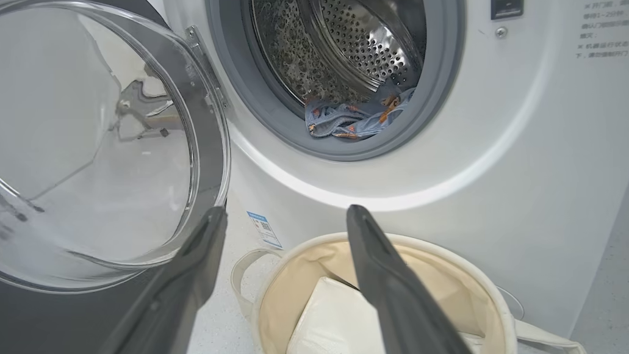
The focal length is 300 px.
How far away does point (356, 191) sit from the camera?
519 mm

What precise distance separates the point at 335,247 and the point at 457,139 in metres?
0.26

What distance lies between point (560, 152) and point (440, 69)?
139 millimetres

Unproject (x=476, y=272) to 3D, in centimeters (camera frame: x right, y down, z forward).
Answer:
(20.3, 12.0, 38.8)

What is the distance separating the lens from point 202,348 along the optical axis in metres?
0.66

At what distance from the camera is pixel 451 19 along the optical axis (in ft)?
0.98

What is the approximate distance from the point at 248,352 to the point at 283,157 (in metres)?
0.43

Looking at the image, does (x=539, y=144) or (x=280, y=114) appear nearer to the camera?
(x=539, y=144)

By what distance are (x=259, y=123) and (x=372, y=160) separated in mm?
224

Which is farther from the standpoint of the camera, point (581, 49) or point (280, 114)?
point (280, 114)

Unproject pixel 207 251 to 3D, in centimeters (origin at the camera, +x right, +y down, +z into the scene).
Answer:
(-3.2, 2.2, 8.7)

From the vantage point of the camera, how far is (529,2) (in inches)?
10.39

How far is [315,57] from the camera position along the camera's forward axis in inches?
33.34

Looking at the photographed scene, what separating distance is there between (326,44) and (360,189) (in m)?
0.52

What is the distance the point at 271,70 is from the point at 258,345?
0.47m

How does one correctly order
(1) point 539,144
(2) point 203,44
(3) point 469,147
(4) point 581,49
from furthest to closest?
(2) point 203,44, (3) point 469,147, (1) point 539,144, (4) point 581,49

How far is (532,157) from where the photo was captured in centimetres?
31.6

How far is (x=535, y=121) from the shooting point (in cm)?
29.6

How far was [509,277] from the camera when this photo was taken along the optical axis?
42.9cm

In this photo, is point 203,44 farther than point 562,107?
Yes

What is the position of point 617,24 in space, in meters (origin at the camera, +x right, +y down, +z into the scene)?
(0.218, -0.110, 0.228)

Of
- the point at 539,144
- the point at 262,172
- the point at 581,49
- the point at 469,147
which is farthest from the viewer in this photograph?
the point at 262,172

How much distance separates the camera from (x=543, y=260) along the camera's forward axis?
1.251 ft
